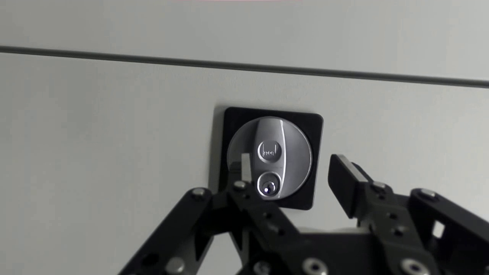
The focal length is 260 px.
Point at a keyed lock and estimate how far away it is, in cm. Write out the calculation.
Position in the image: (270, 152)
Endpoints: (221, 154), (317, 162)
Size in the image = √((317 − 221)² + (162 − 154)²) = 96 px
True size ≈ 8.5 cm
Distance = focal length × true size ÷ size in the image = 260 × 8.5 ÷ 96 = 23.0 cm
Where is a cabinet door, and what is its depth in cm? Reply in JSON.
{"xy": [114, 145], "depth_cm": 24.6}
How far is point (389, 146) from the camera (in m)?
0.230
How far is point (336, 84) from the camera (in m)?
0.226
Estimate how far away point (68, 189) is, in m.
0.254
